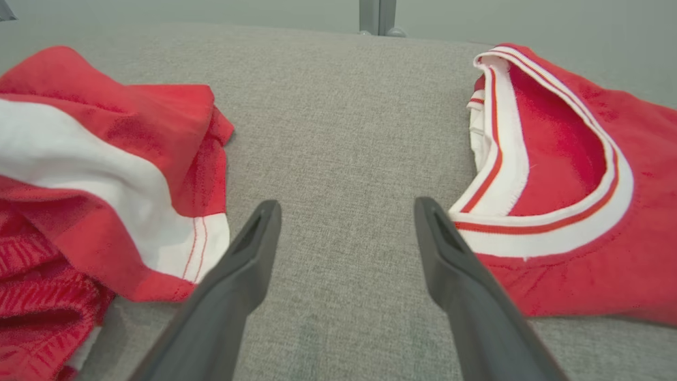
Compared with pixel <285, 311>, pixel <203, 102> is farther from the lens by 5.6 centimetres.
Between pixel <252, 124> and pixel <37, 74>, the nearer to the camera turns out to be pixel <37, 74>.
As the crow flies, pixel <540, 315> to pixel <261, 215> is 12.5 centimetres.
The camera sees pixel <261, 215> at a depth of 9.5 centimetres.
